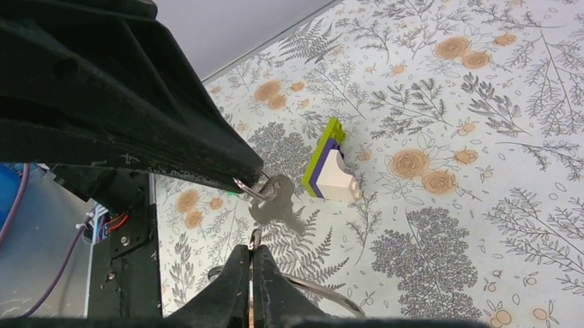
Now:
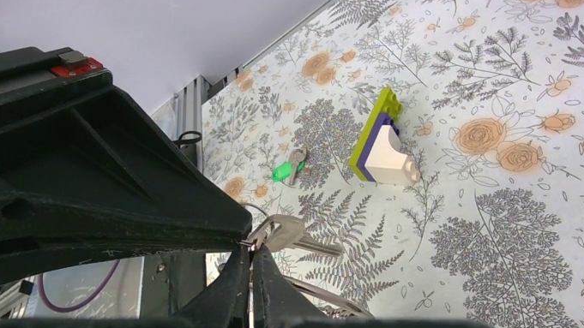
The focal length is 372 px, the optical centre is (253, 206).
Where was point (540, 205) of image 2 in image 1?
[454, 220]
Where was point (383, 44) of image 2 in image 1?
[328, 80]
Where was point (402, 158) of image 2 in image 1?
[348, 179]
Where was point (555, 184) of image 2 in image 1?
[465, 204]
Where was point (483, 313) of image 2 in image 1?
[413, 308]
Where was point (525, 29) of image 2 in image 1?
[441, 81]
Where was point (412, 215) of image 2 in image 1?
[355, 227]
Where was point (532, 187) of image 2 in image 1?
[448, 207]
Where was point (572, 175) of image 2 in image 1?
[476, 197]
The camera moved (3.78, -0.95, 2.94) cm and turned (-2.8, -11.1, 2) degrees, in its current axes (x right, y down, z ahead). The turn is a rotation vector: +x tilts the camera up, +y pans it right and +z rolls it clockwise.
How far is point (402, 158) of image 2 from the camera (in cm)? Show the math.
In image 1: (348, 179)
Lens distortion: small
With the camera's turn undone = (348, 179) rotated by (2.8, 11.1, -2) degrees = (429, 153)
Shift in x = 429 − 402 = 27 px
Pixels from centre = 429 − 253 = 176 px
Depth = (focal length × move right − pixels from centre × move ahead) / shift = (372 × 3.78 − 176 × 2.94) / 27 = (1406.16 − 517.44) / 27 = 888.72 / 27 = 32.9 cm
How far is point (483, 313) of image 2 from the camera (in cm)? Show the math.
In image 1: (413, 308)
Lens distortion: small
With the camera's turn undone = (413, 308) rotated by (2.8, 11.1, -2) degrees = (508, 291)
Shift in x = 508 − 483 = 25 px
Pixels from centre = 508 − 253 = 255 px
Depth = (focal length × move right − pixels from centre × move ahead) / shift = (372 × 3.78 − 255 × 2.94) / 25 = (1406.16 − 749.7) / 25 = 656.46 / 25 = 26.3 cm
